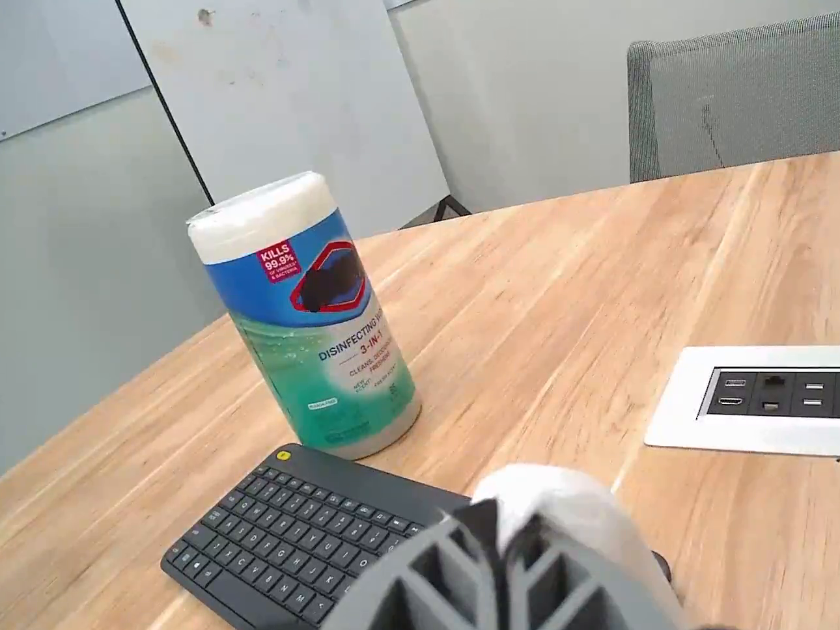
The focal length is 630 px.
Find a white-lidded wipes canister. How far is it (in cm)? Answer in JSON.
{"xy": [277, 248], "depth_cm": 42.4}
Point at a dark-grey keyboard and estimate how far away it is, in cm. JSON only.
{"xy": [277, 552], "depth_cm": 40.3}
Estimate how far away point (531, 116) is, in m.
2.833
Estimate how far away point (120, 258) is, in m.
2.020
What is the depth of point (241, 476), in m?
0.541
